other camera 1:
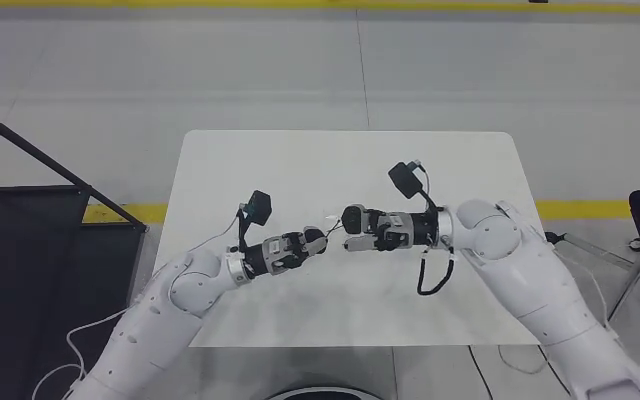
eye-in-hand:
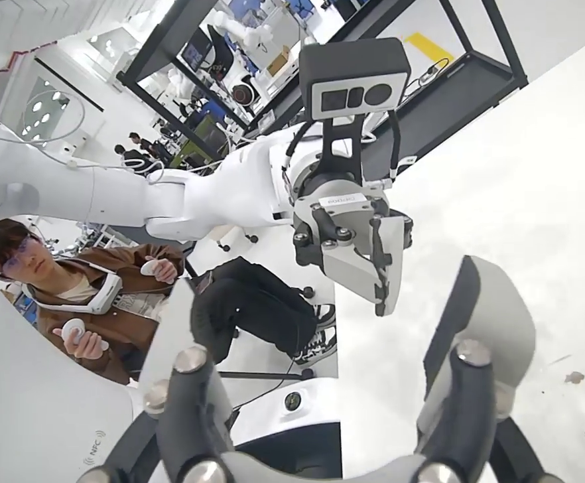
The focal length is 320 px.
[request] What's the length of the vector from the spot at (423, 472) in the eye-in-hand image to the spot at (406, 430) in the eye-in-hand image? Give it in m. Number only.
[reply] 0.297
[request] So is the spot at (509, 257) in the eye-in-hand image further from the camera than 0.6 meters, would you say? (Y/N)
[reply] N
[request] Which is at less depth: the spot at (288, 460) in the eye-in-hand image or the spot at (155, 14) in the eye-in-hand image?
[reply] spot at (288, 460) in the eye-in-hand image
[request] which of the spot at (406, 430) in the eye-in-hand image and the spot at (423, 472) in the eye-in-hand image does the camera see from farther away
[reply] spot at (406, 430) in the eye-in-hand image
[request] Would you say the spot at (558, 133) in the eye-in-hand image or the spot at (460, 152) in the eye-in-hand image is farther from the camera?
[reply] spot at (460, 152) in the eye-in-hand image
